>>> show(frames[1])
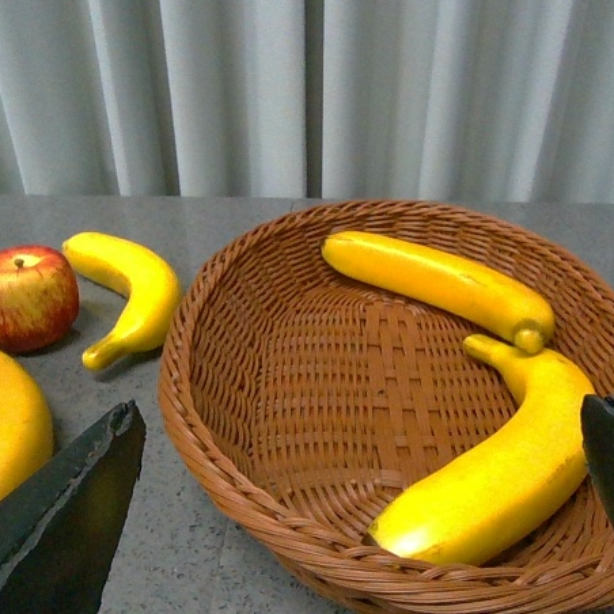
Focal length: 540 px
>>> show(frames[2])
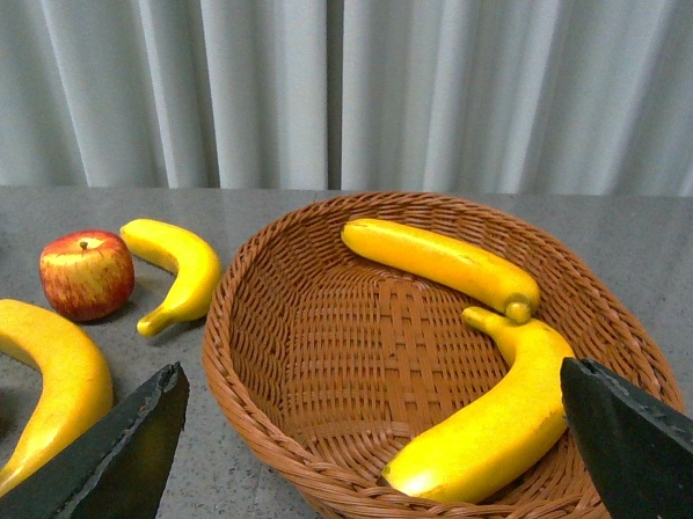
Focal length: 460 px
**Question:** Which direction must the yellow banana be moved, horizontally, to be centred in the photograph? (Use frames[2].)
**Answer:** Right

